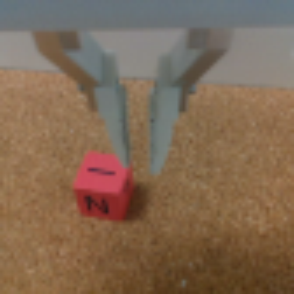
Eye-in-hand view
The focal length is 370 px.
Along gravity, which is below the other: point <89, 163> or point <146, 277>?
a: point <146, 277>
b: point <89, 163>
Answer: a
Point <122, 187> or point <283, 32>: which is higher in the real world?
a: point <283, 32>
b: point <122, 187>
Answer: a
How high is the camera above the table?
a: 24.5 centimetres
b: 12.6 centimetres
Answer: a
